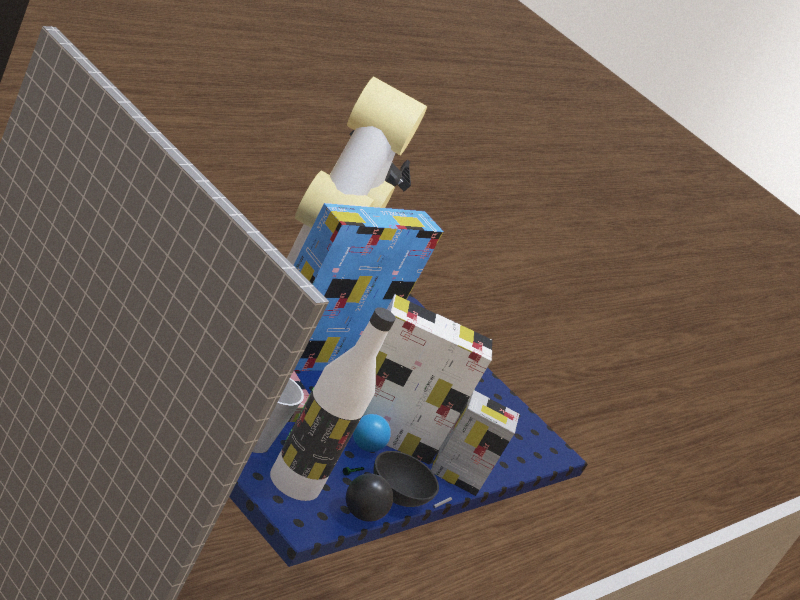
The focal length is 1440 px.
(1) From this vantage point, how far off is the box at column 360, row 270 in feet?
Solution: 7.2ft
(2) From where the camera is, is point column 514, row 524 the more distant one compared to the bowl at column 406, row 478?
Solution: yes
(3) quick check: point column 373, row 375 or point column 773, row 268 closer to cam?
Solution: point column 373, row 375
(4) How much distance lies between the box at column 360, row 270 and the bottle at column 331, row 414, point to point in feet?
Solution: 1.1ft
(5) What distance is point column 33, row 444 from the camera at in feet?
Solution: 6.1ft
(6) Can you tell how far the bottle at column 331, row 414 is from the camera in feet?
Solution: 6.3ft
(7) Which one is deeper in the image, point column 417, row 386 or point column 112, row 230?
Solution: point column 417, row 386
